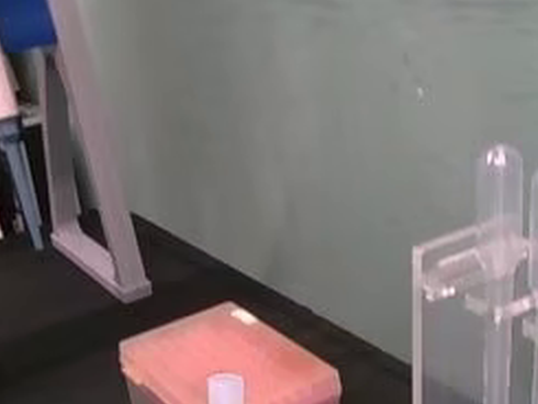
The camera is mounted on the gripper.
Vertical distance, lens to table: 30.6 cm
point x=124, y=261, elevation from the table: 3.2 cm
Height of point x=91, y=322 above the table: 0.0 cm
